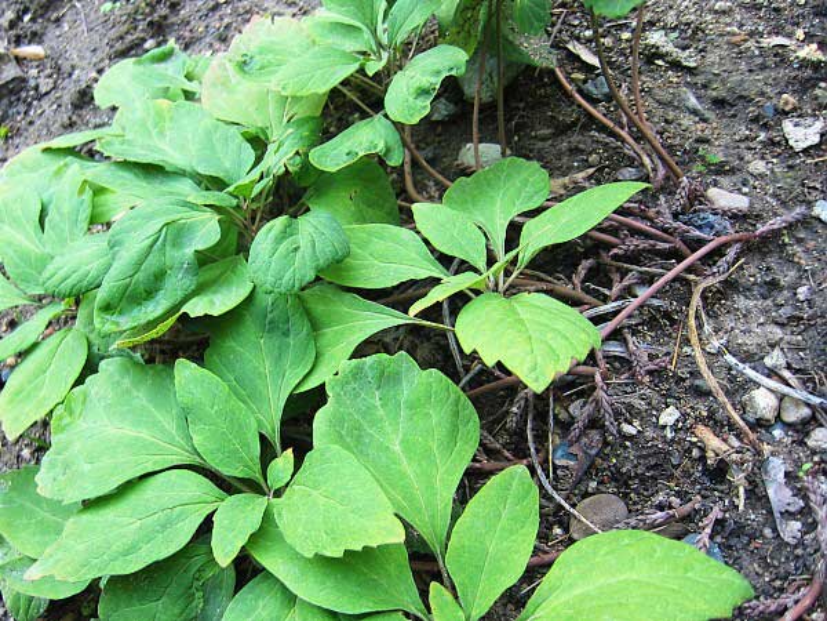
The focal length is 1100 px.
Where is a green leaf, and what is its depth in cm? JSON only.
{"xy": [403, 435], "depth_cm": 41.7}
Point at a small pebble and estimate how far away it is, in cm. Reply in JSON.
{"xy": [597, 515], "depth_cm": 42.7}
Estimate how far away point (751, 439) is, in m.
0.423
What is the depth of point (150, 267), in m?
0.460
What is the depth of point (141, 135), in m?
0.516
